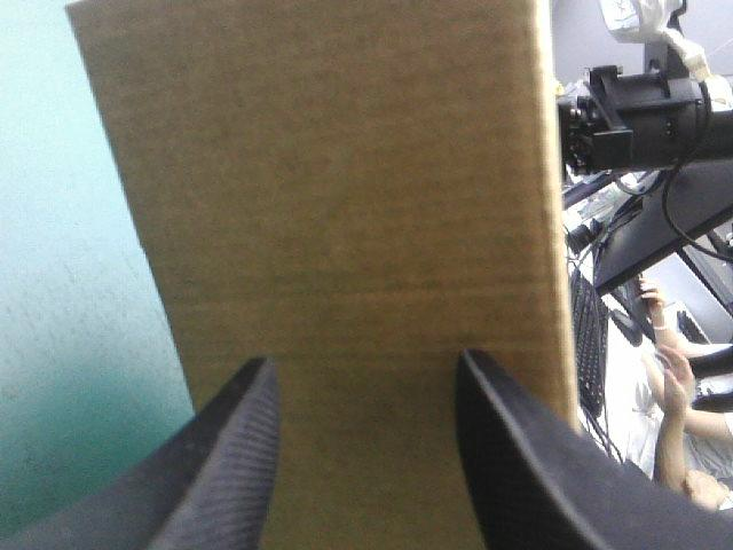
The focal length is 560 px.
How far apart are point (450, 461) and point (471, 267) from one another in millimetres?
47

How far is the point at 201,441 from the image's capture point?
0.274ft

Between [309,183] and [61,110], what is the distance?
1.501 ft

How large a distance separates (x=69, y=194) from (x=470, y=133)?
1.411 feet

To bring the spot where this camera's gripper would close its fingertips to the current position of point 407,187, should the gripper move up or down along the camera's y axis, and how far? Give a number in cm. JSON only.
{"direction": "up", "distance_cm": 4.4}

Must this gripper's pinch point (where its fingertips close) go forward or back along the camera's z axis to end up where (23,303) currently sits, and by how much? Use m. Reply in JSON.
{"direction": "forward", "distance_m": 0.269}

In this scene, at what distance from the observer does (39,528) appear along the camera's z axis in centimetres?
6.3

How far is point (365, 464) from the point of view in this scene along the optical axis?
0.454 ft

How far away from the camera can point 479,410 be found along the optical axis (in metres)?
0.100

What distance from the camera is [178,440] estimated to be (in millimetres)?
84

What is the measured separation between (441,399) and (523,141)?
0.059m

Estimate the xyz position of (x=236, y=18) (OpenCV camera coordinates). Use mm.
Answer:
(-25, -45, 113)

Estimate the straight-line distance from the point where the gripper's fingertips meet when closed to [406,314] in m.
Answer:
0.019

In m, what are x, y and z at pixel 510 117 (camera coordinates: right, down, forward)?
(0.027, -0.024, 0.105)

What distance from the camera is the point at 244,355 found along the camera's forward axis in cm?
13.9

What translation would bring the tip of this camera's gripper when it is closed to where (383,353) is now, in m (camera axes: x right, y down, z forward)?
(0.003, -0.007, 0.008)

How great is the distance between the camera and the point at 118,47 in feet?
0.402

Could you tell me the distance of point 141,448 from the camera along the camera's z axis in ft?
1.280

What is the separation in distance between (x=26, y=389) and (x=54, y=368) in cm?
2.1

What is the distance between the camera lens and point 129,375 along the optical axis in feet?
1.351

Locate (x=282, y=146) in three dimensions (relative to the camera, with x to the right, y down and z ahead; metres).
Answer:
(-0.017, -0.021, 0.119)

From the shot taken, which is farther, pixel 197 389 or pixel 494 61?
pixel 197 389
